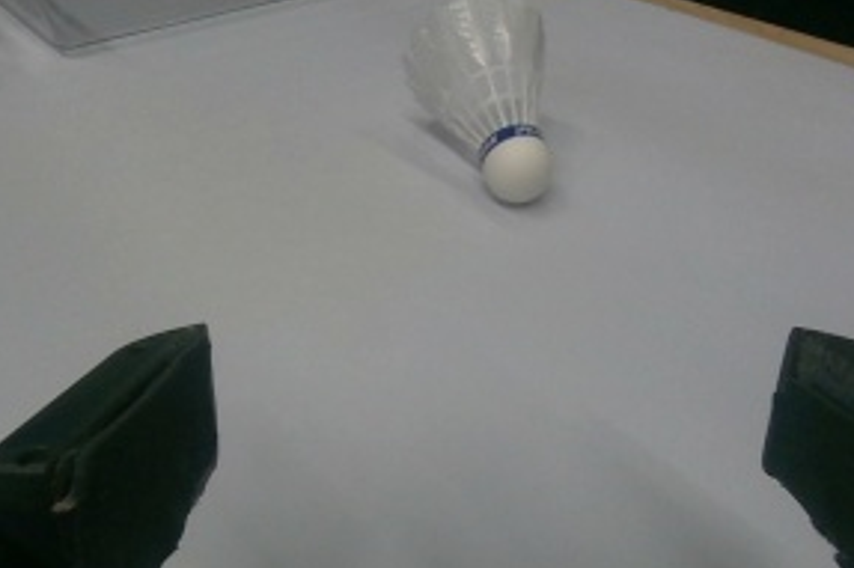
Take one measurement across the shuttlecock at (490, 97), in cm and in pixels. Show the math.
True size ~ 5.1 cm
Endpoints: (417, 103), (539, 94)
Size in pixels = sqrt((539 - 417)**2 + (103 - 94)**2) = 122 px
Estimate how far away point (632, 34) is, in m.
0.389
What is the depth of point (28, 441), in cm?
6.2
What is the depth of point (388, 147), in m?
0.277
